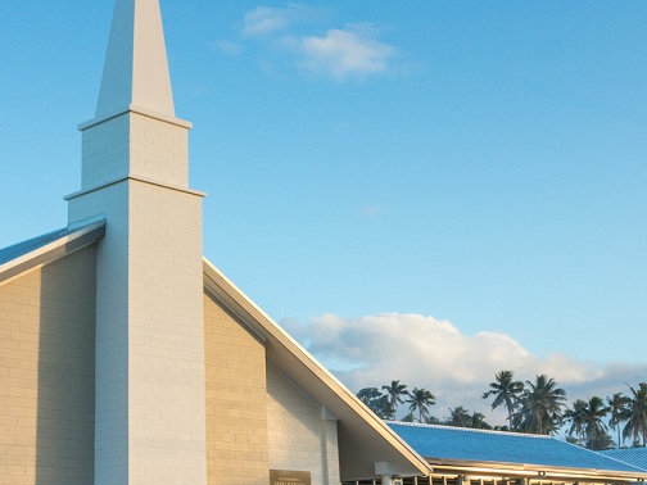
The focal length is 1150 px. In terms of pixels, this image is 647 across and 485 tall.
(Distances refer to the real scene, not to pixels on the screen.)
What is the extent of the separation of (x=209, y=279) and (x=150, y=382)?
3.19m

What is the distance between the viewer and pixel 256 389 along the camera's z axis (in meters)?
24.2

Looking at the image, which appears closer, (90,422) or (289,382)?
(90,422)

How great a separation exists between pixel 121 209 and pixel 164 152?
5.20 ft

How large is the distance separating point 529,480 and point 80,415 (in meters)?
20.3

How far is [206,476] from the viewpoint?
21952 millimetres

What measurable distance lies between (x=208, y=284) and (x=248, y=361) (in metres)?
1.94

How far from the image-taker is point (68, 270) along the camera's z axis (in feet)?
70.5

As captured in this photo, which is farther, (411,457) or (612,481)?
(612,481)

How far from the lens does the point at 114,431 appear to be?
20698mm

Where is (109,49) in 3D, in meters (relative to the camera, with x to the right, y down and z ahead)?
(-4.44, -4.01, 23.77)

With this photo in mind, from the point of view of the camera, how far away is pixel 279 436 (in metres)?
25.1

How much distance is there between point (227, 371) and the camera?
2380cm

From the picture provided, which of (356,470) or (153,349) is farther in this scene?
(356,470)

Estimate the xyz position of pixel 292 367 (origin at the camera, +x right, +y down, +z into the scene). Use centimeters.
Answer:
(-71, 276, 2537)

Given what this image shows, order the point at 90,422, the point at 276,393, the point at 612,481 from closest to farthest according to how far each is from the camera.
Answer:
the point at 90,422, the point at 276,393, the point at 612,481

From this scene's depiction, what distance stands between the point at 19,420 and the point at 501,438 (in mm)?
25939

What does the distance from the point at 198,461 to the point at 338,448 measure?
603cm

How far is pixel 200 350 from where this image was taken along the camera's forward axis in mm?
22259

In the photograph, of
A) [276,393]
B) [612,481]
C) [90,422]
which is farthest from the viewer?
[612,481]

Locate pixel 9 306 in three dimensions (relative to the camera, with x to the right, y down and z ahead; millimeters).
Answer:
(-5672, 1152, 20387)

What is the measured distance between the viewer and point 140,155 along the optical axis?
22.3m

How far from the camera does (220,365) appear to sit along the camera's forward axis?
23708mm
